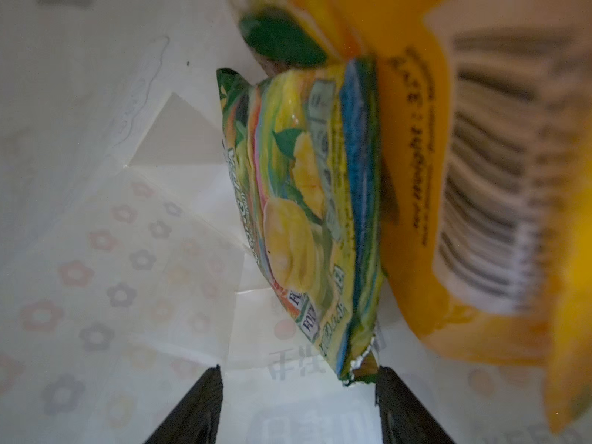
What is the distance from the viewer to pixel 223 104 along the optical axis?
0.445ft

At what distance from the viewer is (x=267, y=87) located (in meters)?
0.10

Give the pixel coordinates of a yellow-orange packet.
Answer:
(493, 192)

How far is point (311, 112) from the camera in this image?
0.08 meters

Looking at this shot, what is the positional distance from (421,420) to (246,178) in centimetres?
11.0

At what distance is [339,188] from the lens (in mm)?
75

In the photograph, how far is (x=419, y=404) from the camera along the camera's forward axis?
0.07m

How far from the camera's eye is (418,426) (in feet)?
0.19

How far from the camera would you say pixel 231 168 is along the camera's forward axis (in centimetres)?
13.9

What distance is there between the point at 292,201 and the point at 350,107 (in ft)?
0.13

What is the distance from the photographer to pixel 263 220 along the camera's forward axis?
0.391ft

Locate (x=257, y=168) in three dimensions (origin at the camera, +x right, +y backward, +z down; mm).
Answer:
(-18, -114, -22)

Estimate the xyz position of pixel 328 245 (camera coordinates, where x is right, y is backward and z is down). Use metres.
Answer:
(0.011, -0.086, 0.008)

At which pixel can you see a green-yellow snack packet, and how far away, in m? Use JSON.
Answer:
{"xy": [301, 215], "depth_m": 0.095}

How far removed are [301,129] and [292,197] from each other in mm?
23
